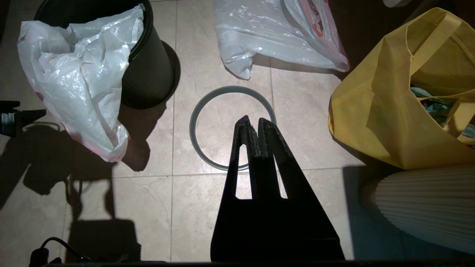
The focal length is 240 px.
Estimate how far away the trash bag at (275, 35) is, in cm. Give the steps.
Actual span ~ 34.1 cm
Endpoints: (218, 40), (336, 31)
Span in the image = sqrt((336 - 218)**2 + (40 - 31)**2) = 118 px
Distance = focal length * actual span / span in the image = 240 * 34.1 / 118 = 69.4 cm
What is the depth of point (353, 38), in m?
0.734
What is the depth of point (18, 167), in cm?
68.6
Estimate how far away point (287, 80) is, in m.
0.719
